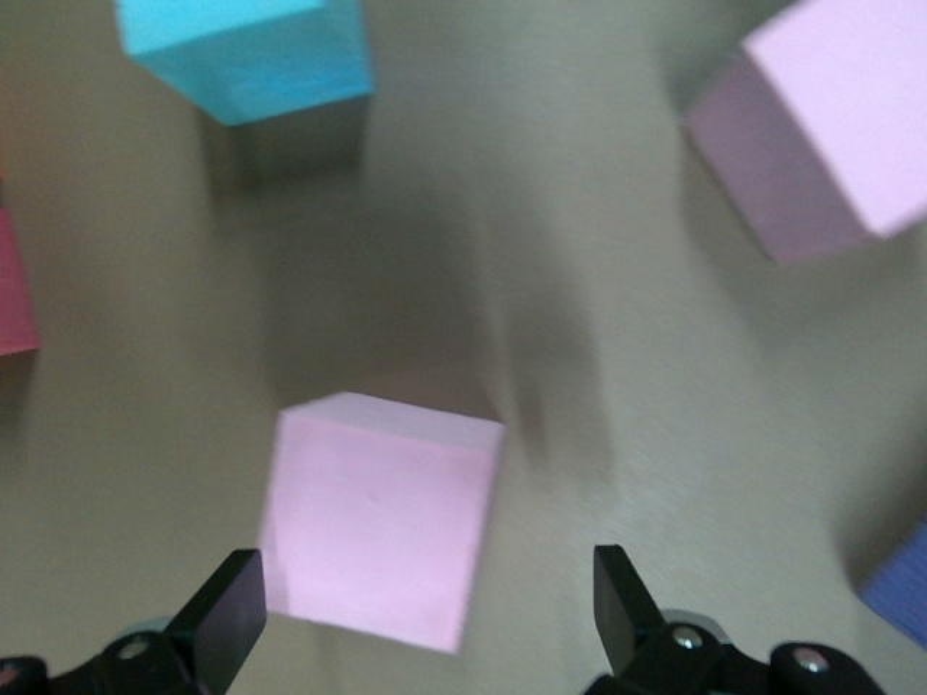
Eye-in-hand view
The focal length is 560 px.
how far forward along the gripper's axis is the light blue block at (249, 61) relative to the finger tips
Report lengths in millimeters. 35
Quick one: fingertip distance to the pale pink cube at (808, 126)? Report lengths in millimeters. 157
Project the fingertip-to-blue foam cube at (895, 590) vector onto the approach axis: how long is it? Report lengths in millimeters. 20
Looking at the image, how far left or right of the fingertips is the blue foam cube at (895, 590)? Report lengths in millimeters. right by 156
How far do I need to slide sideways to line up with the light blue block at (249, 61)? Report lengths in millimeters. left by 59
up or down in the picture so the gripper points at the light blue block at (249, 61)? up
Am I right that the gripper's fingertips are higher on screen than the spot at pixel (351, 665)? yes
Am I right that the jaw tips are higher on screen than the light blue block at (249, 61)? no
